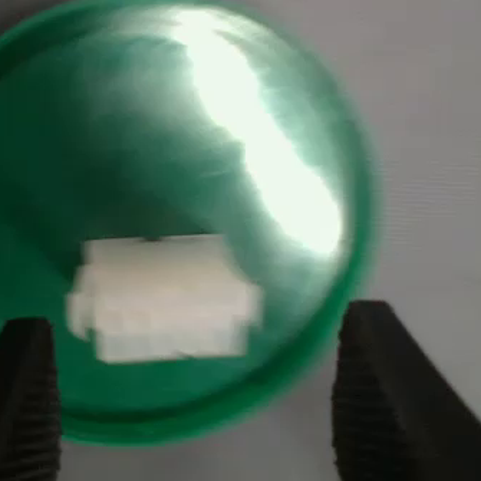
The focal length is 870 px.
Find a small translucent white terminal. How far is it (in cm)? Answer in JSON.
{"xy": [171, 297], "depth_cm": 14.9}
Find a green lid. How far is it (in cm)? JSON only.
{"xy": [132, 114], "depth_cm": 15.9}
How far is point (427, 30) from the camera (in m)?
0.163
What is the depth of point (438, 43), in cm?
16.4
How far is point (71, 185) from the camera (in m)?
0.161
